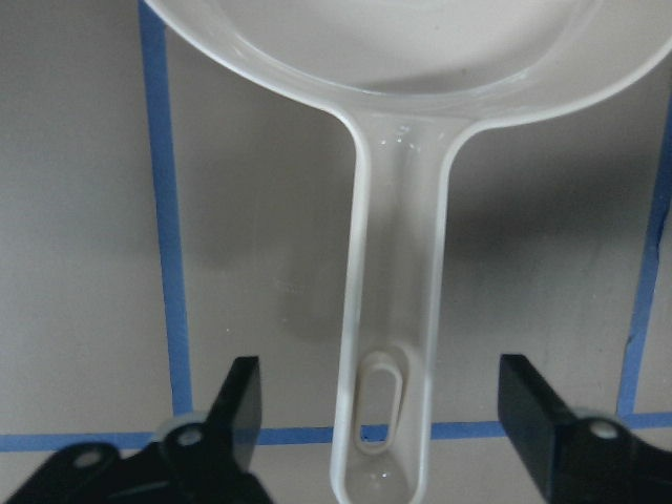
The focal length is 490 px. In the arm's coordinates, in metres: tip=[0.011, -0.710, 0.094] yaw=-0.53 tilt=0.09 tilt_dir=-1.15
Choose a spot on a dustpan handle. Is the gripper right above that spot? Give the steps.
Dustpan handle: at (394, 316)
Spot straight below the gripper: (367, 318)
Gap right in the image ≈ 0.012 m
Gap up in the image ≈ 0.000 m
Image right, in the arm's axes = (cos(yaw), sin(yaw)) = (cos(-0.53), sin(-0.53)) = (0.863, -0.506)
Image up, in the arm's axes = (-sin(yaw), cos(yaw)) = (0.506, 0.863)
Move = gap right * image right + gap up * image up = 0.012 * (0.863, -0.506) + 0.000 * (0.506, 0.863) = (0.010, -0.006) m
Goal = tip + move = (0.011, -0.710) + (0.010, -0.006) = (0.021, -0.716) m
Distance to move = sqrt(0.010^2 + (-0.006)^2) = 0.012 m
Lined up (within 0.02 m)? 0.012 < 0.02, so yes
